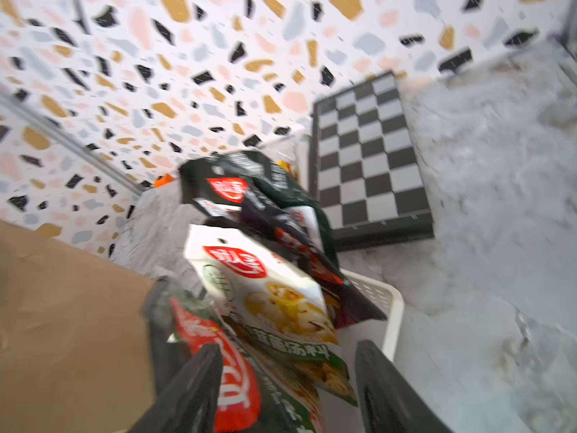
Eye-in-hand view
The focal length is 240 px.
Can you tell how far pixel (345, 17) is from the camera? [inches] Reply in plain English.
The distance from the camera to pixel (345, 17) is 17.5 in.
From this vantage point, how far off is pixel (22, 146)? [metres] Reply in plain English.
Measured from the camera, pixel (22, 146) is 0.668 m away.
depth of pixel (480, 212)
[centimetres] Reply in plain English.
The distance from the camera to pixel (480, 212) is 32.6 cm.
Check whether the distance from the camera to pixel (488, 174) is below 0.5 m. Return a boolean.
true
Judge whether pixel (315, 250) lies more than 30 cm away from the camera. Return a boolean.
false
